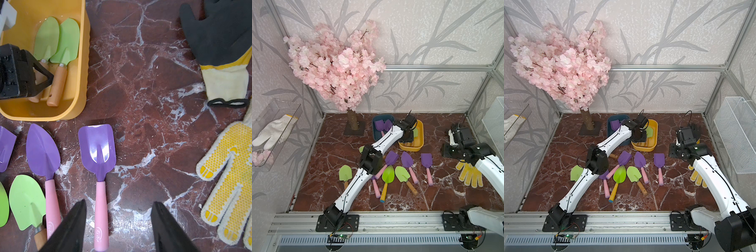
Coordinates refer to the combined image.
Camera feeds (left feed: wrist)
### Measure how far the black glove @ (224, 32) is from the gripper's fingertips. (in mm)
Roughly 314 millimetres

